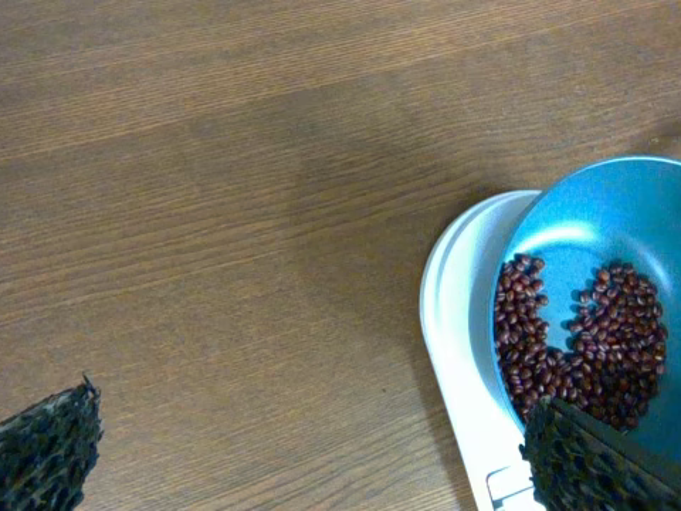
Can you estimate how far pixel (243, 222) is from pixel (182, 243)? (Unit: centimetres) A rough figure will do. Write numbers in words.
Answer:
four centimetres
From the camera, how far is pixel (602, 219)? (Unit: centimetres) A rough figure will do. Write numbers in words.
Answer:
twenty-eight centimetres
Say the depth of pixel (243, 222). (Unit: centimetres) A rough figure will do. Write numbers in words.
Answer:
thirty centimetres
How far is pixel (464, 250) from pixel (90, 54)? (Unit: centimetres) A rough figure will do. Write numbers in words.
Answer:
twenty-eight centimetres
